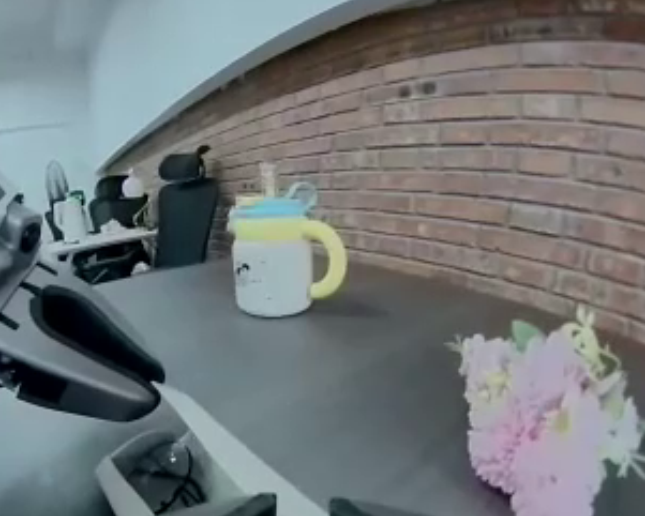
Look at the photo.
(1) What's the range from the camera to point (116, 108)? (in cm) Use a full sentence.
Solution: From the viewpoint of this photo, point (116, 108) is 247.8 cm away.
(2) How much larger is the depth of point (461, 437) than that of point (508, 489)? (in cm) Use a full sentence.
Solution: Relative to the camera, point (461, 437) is deeper than point (508, 489) by 6.7 cm.
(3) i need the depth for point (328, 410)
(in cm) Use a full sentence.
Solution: The depth of point (328, 410) is 24.8 cm.
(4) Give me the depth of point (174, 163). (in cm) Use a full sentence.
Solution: The z-distance from the camera to point (174, 163) is 150.9 cm.
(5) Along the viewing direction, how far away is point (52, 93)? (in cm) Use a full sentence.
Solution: In camera coordinates, point (52, 93) has a depth of 331.4 cm.
